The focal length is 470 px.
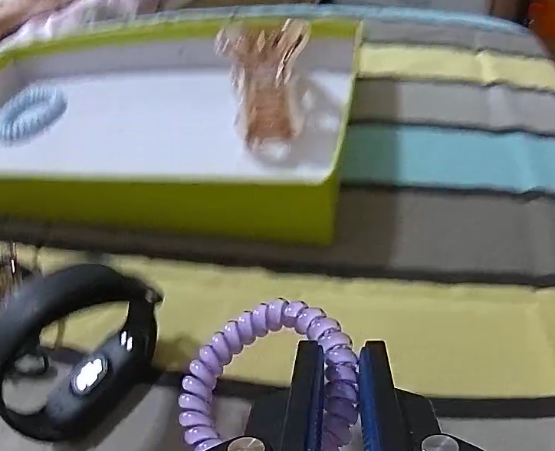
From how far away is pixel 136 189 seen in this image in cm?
18.0

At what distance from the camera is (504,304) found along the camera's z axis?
15.5 centimetres

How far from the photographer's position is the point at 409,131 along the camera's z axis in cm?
23.4

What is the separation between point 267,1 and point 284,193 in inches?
34.73

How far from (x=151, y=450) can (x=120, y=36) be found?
0.27m

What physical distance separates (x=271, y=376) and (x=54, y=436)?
7.7 centimetres

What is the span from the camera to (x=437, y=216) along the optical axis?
0.19 metres

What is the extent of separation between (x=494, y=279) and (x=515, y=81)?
0.17m

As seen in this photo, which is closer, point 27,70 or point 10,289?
point 10,289

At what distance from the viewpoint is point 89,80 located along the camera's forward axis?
1.019 feet

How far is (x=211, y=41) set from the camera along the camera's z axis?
0.29 metres

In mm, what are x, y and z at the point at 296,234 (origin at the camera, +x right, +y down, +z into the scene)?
(7, 3, 182)

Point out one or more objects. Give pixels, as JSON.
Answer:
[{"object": "black smart band", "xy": [72, 360]}, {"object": "purple spiral hair tie", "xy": [225, 349]}]

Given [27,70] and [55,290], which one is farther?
[27,70]

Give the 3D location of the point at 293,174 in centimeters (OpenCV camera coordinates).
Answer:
(0.7, -2.3, 21.6)

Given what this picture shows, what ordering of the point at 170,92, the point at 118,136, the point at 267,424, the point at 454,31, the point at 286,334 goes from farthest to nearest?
the point at 454,31 > the point at 170,92 > the point at 118,136 > the point at 286,334 > the point at 267,424

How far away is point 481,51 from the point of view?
0.970 feet

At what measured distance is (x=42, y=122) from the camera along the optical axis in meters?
0.27
